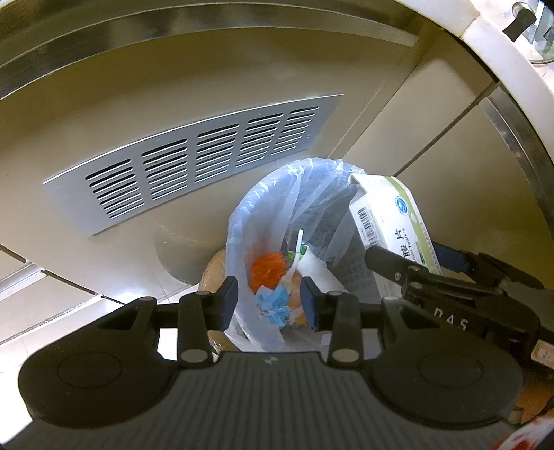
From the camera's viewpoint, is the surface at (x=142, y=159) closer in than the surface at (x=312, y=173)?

yes

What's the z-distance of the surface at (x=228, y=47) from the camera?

approximately 10.1 centimeters

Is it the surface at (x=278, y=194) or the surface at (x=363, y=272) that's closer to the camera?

the surface at (x=278, y=194)

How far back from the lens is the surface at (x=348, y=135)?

approximately 29.2 centimeters

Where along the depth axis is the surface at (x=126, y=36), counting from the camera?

approximately 6.5 centimeters

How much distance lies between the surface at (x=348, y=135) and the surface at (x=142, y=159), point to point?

approximately 24.0 centimeters

